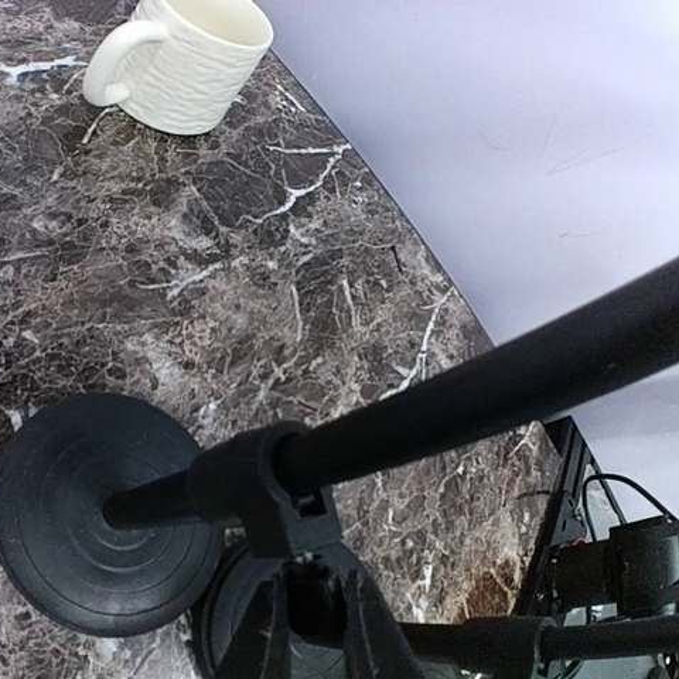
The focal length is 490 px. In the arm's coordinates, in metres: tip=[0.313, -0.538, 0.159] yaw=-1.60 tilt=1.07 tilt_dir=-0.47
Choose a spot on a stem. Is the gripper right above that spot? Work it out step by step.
Stem: at (311, 592)
Where the gripper would land: (135, 584)
Offset right in the picture ≈ -0.008 m (measured parallel to the ground, though from here the point appears right of the landing spot)
Offset up in the picture ≈ 0.002 m
Picture right, in the arm's axes = (cos(yaw), sin(yaw)) = (cos(-1.60), sin(-1.60)) = (-0.029, -1.000)
Picture up, in the arm's axes = (-sin(yaw), cos(yaw)) = (1.000, -0.029)
Move = offset right × picture right + offset up × picture up = -0.008 × (-0.029, -1.000) + 0.002 × (1.000, -0.029) = (0.002, 0.008) m
Goal = tip + move = (0.313, -0.538) + (0.002, 0.008) = (0.315, -0.530) m
Length of the move = √(0.002² + 0.008²) = 0.008 m
Lined up (within 0.02 m)? 0.008 < 0.02, so yes
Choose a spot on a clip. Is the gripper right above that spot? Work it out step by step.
Clip: at (269, 490)
Where the gripper would land: (135, 584)
Offset right in the picture ≈ -0.018 m (measured parallel to the ground, though from here the point appears right of the landing spot)
Offset up in the picture ≈ 0.020 m
Picture right, in the arm's axes = (cos(yaw), sin(yaw)) = (cos(-1.60), sin(-1.60)) = (-0.029, -1.000)
Picture up, in the arm's axes = (-sin(yaw), cos(yaw)) = (1.000, -0.029)
Move = offset right × picture right + offset up × picture up = -0.018 × (-0.029, -1.000) + 0.020 × (1.000, -0.029) = (0.021, 0.017) m
Goal = tip + move = (0.313, -0.538) + (0.021, 0.017) = (0.334, -0.521) m
Length of the move = √(0.021² + 0.017²) = 0.027 m
Lined up (within 0.02 m)? 0.027 ≥ 0.02, so no
